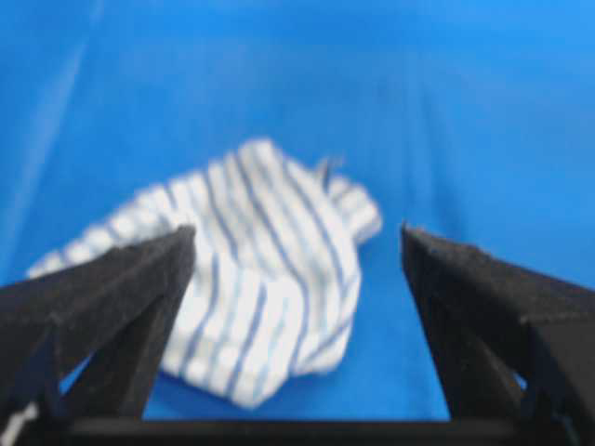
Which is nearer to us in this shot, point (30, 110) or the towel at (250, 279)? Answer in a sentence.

Between point (30, 110) and the towel at (250, 279), the lens is nearest to the towel at (250, 279).

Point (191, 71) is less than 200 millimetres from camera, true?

no

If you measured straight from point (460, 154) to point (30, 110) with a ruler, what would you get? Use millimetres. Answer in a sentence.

The actual distance between point (460, 154) and point (30, 110) is close to 328 millimetres.

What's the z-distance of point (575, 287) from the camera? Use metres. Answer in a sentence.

The distance between the lens and point (575, 287) is 0.109 metres.

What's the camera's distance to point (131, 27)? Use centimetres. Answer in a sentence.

Measured from the camera, point (131, 27) is 51.7 centimetres away.

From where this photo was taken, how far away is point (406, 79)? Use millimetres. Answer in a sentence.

From where the picture was taken, point (406, 79) is about 482 millimetres away.

